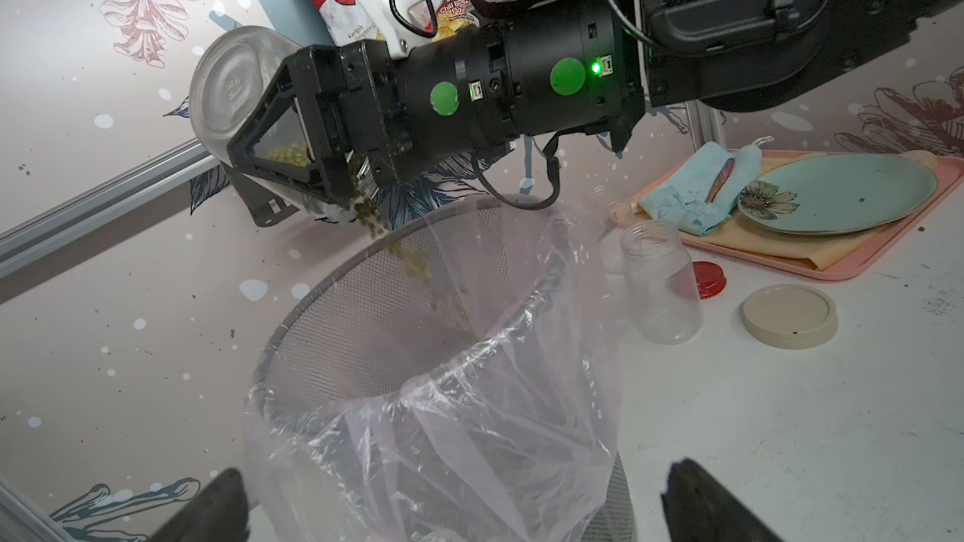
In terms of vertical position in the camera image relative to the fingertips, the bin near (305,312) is further up.
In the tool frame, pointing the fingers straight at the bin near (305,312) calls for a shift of 4.7 inches left and 4.8 inches down.
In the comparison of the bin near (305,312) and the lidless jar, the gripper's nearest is the lidless jar.
